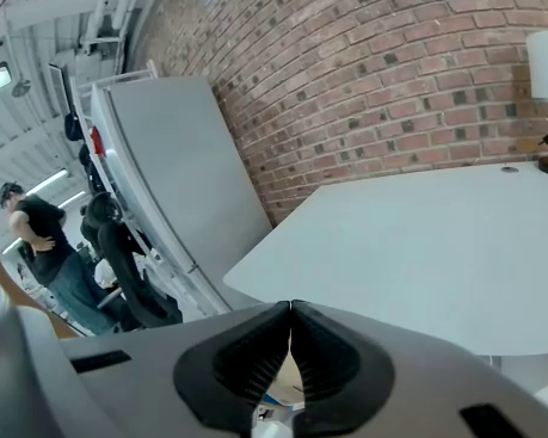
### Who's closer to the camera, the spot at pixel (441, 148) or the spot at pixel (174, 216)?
spot at pixel (441, 148)

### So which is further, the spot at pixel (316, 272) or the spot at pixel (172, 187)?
spot at pixel (172, 187)

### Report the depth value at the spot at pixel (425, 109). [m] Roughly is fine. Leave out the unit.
0.42

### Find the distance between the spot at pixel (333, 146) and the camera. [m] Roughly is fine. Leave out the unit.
0.69

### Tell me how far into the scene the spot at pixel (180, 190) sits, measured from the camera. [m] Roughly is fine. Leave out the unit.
0.73

